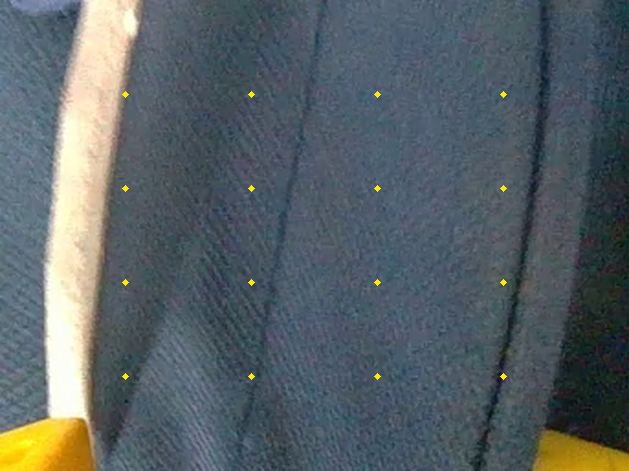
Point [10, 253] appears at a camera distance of 11.4cm.
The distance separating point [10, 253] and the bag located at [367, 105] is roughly 6.8cm.
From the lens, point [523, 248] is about 6.8cm away.
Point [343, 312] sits 8.1cm from the camera.
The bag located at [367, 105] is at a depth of 7.8cm.
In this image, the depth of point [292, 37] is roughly 8.3cm.
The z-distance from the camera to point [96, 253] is 9.1cm.
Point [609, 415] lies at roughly 8.7cm from the camera.
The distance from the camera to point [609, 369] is 8.7cm.
